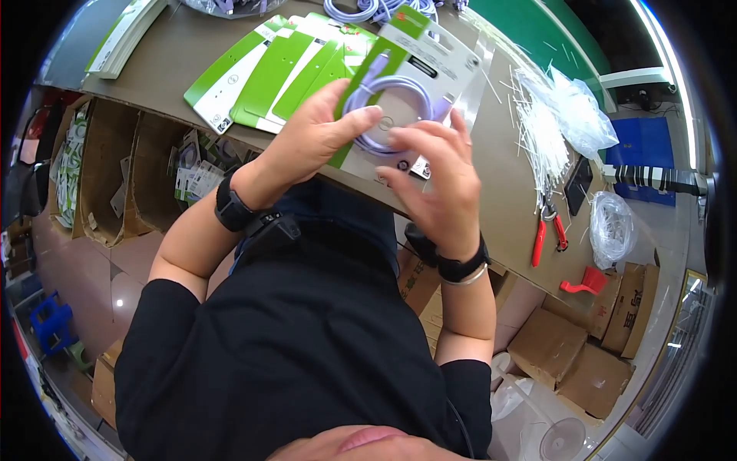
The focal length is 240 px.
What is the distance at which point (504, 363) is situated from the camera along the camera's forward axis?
140.1 centimetres

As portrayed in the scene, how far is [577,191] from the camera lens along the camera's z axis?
35.7 cm

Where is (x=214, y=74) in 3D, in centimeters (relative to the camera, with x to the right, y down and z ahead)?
(-19.6, -21.2, 20.9)

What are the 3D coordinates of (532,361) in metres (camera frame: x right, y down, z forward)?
(1.189, 0.885, 1.138)

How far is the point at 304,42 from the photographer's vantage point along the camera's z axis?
0.22 meters

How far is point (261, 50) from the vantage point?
21.8 cm

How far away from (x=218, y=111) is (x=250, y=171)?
131 mm

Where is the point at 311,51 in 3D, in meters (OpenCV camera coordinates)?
(-0.065, -0.234, 0.228)

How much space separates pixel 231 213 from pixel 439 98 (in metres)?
0.23

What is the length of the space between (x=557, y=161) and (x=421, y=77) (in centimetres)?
35.2

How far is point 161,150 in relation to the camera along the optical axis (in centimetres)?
51.2

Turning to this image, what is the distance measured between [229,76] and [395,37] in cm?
21.4

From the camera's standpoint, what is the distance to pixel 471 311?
27.4 cm

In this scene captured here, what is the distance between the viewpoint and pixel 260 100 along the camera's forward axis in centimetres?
23.0

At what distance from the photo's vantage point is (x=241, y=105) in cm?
22.8

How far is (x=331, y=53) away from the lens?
0.769 feet
